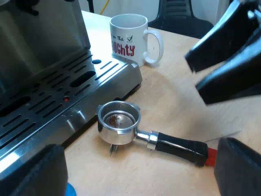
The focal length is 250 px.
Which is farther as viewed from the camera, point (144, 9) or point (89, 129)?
point (144, 9)

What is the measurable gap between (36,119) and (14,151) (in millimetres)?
55

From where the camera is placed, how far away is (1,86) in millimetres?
389

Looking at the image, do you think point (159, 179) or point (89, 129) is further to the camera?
point (89, 129)

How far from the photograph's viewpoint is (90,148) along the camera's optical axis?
0.379m

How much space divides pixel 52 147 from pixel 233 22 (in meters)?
0.205

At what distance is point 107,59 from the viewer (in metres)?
0.475

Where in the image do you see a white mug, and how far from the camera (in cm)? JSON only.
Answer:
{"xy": [129, 37], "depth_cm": 50.4}

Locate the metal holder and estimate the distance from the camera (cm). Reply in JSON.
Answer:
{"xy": [118, 122], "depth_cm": 35.6}

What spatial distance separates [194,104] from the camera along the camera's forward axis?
454 millimetres

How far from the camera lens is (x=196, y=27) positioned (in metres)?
1.135

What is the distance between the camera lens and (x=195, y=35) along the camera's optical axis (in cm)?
108.4

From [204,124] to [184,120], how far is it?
3.3cm

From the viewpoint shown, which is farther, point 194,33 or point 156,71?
point 194,33

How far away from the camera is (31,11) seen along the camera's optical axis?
0.327m

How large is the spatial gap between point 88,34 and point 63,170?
0.633 m

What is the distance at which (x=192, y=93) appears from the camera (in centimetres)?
48.1

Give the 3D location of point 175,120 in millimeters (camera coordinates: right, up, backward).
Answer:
(71, -27, -423)

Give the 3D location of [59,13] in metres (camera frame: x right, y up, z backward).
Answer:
(-0.129, 0.158, -0.432)
